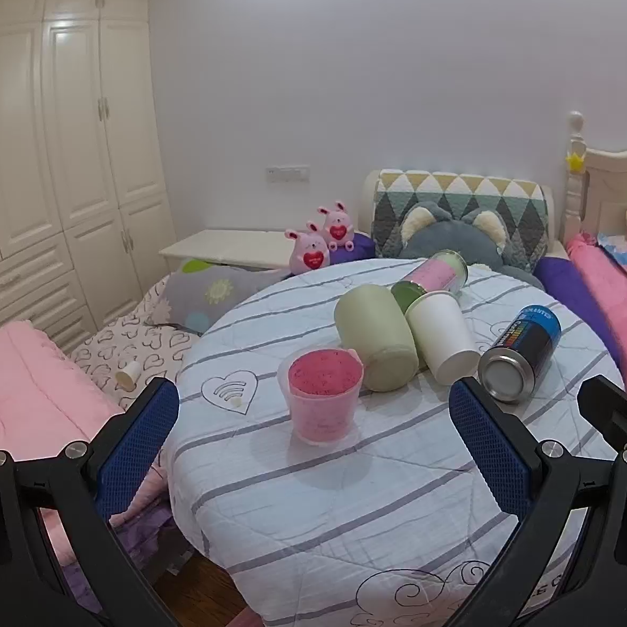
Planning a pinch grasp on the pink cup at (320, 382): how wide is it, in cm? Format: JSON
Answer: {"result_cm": 6.2}
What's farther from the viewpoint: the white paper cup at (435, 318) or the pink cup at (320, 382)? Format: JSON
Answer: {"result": "white paper cup"}
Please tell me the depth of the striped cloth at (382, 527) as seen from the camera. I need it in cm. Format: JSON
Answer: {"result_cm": 18.7}
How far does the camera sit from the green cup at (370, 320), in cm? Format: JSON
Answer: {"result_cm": 33.3}
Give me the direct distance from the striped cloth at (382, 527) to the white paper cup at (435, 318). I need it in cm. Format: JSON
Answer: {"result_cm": 21.9}
